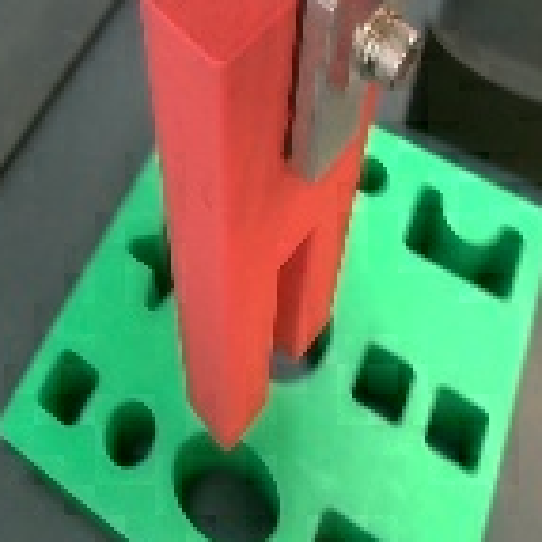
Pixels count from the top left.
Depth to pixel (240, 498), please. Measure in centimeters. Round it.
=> Pixel (240, 498) sits about 34 centimeters away.
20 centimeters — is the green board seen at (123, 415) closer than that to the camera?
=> No
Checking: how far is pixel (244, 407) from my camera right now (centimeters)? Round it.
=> 23 centimeters.
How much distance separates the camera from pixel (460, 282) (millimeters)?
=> The depth is 337 millimeters.
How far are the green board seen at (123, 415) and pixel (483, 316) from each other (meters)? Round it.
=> About 0.20 meters apart.
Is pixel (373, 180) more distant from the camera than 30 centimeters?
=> Yes
